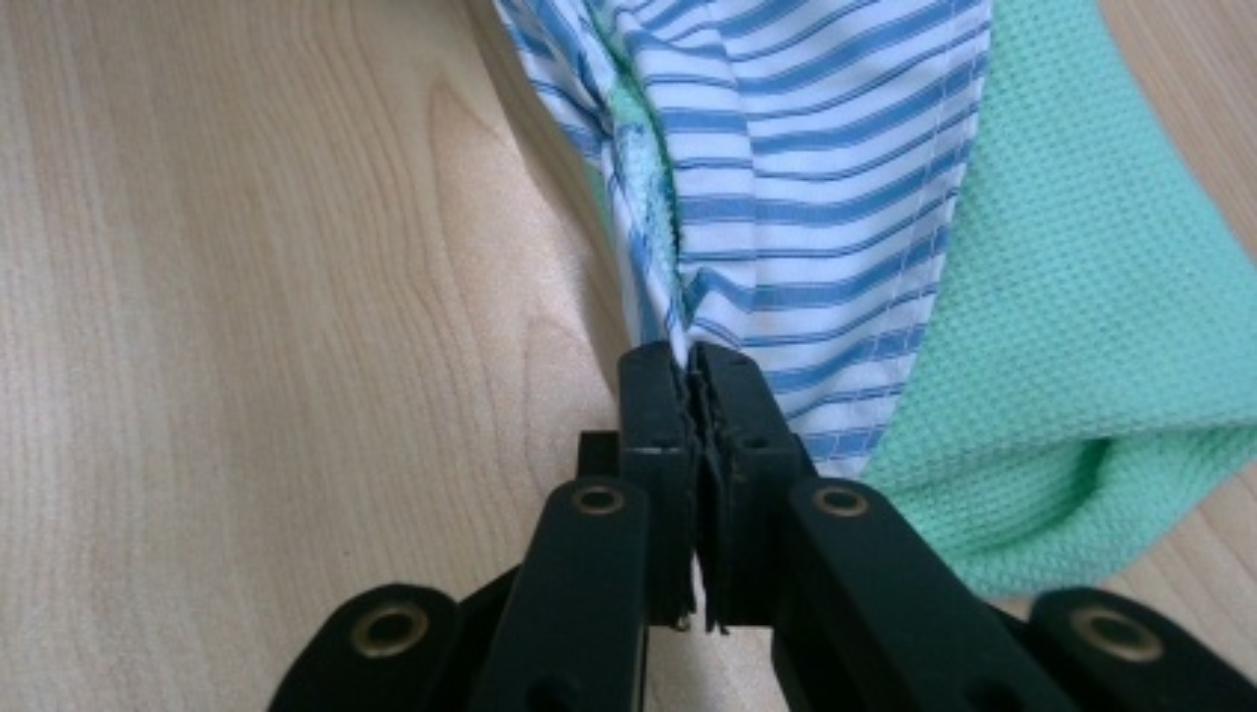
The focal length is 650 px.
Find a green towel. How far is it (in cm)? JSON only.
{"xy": [1074, 422], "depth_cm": 12.4}
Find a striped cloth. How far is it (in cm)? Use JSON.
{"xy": [766, 120], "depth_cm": 12.5}
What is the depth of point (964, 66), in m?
0.130
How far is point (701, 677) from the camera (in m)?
0.112
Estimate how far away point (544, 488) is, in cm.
11.8
